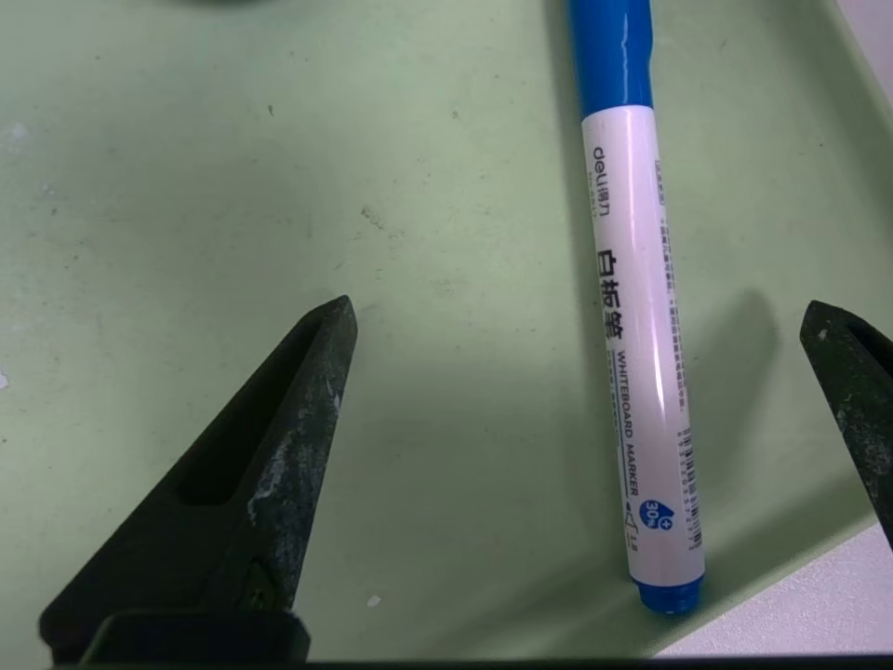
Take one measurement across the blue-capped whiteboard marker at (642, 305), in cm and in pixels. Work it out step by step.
Physical size ≈ 1.5 cm
Edges: (602, 310), (675, 302)
Size in the image = √((675 − 602)² + (310 − 302)²) = 73 px
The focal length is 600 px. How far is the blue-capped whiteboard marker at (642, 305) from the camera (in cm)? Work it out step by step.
Depth = focal length × physical size ÷ size in the image = 600 × 1.5 ÷ 73 = 12.3 cm
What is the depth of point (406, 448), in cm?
13.6
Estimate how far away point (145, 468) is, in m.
0.135
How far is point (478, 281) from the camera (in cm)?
13.5
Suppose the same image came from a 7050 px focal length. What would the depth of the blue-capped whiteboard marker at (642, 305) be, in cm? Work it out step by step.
Depth = focal length × physical size ÷ size in the image = 7050 × 1.5 ÷ 73 = 144.9 cm
